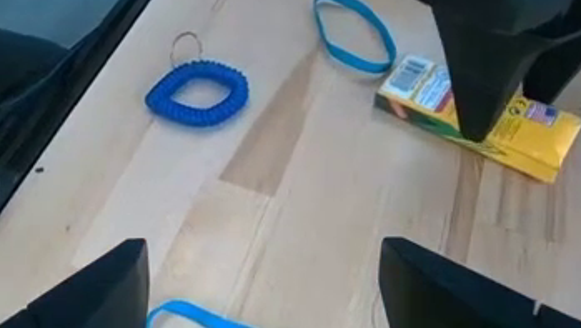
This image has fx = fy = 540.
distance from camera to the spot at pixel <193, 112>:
30 centimetres
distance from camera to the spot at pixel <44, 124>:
30 centimetres
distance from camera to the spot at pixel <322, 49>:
34 centimetres
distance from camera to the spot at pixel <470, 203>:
27 centimetres
